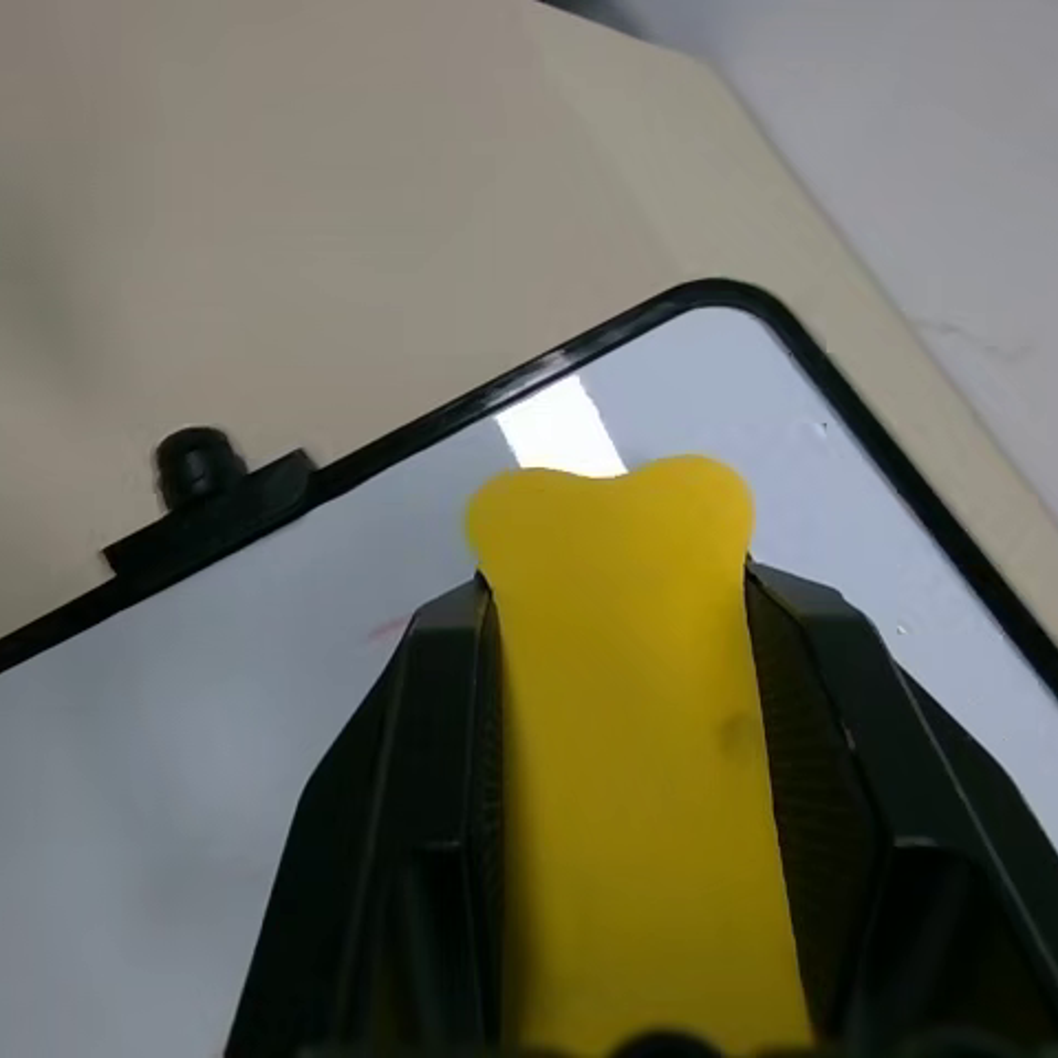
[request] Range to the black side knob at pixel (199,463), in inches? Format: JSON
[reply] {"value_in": 4.9}
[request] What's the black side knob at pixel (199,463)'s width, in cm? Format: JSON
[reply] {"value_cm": 1.2}
